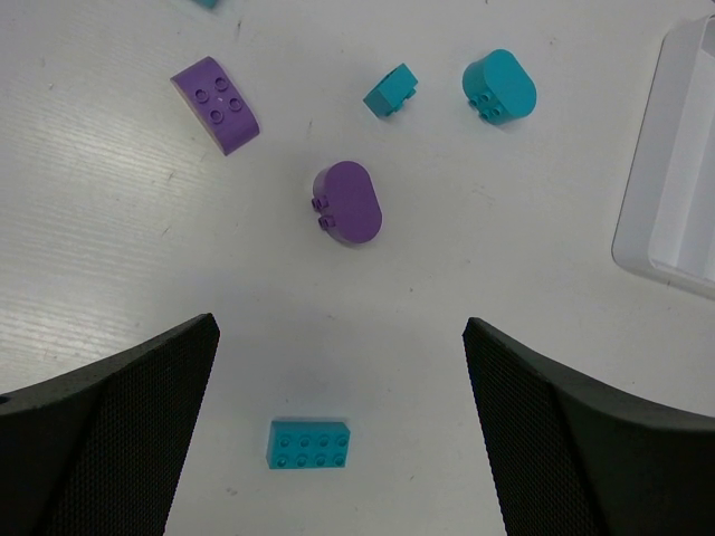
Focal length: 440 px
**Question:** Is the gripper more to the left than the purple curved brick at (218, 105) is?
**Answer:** no

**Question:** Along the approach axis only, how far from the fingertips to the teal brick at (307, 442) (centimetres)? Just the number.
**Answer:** 3.2

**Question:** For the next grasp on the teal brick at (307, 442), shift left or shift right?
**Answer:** left

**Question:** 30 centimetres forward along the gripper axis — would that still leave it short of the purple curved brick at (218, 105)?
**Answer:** no

